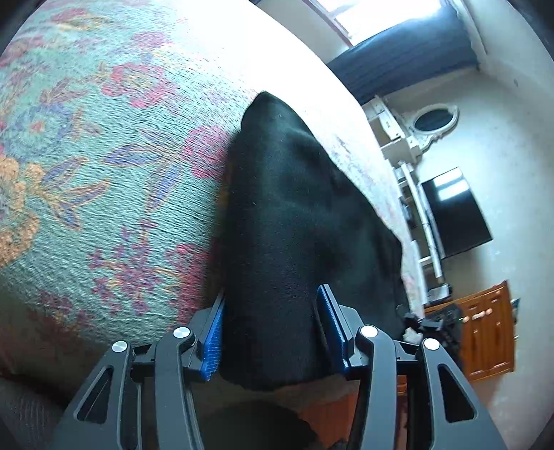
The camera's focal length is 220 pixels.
The point at column 360, row 91 lies at roughly 249 cm from the camera.
The estimated depth of the point at column 162, row 66 from the camera is 17 cm.
From the viewpoint of this photo, the point at column 356, row 371 is 6 cm away.
Comparing how far the point at column 168, row 293 and the point at column 145, row 109 are from the camera, the farther is the point at column 145, row 109.
The point at column 170, row 290 lies at roughly 11 cm from the camera.
The camera sees the point at column 455, row 180 at a depth of 152 cm.
From the point at column 360, row 91 to the point at column 356, row 371 it is 330 cm.
